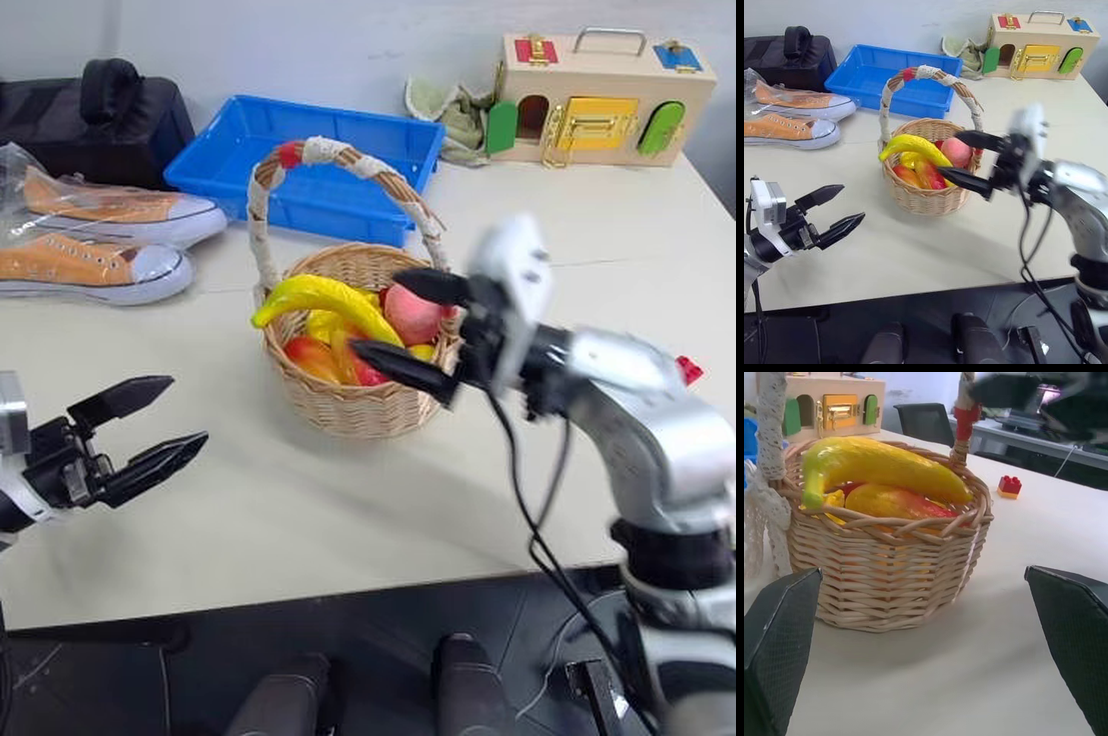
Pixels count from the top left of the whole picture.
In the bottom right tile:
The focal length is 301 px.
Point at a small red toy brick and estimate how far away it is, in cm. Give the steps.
Pixel: (1009, 486)
Endpoints: (998, 484), (1020, 490)
Apparent size = sqrt((1020 - 998)**2 + (490 - 484)**2) = 23 px
Actual size ~ 4.1 cm
Depth = focal length * actual size / apparent size = 301 * 4.1 / 23 = 53.7 cm
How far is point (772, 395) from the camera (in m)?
0.165
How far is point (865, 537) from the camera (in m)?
0.184
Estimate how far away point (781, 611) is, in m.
0.069
